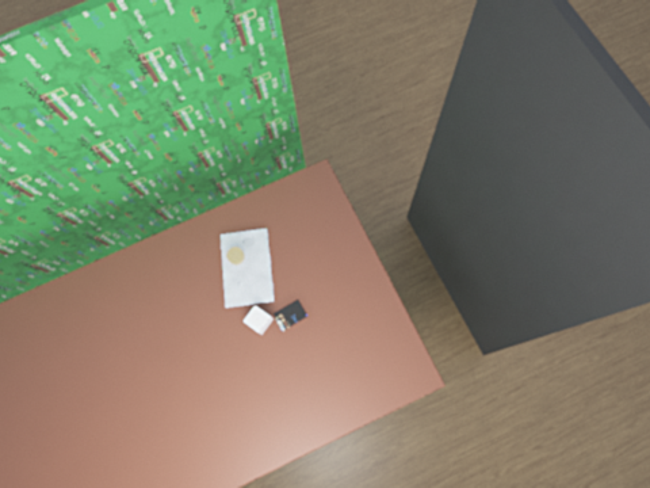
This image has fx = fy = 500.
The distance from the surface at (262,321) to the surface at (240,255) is 15 cm.
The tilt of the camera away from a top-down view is 17°.
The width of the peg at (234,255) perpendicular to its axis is 4 cm.
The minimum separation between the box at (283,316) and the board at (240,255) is 2 cm.
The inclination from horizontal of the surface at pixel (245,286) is 2°.
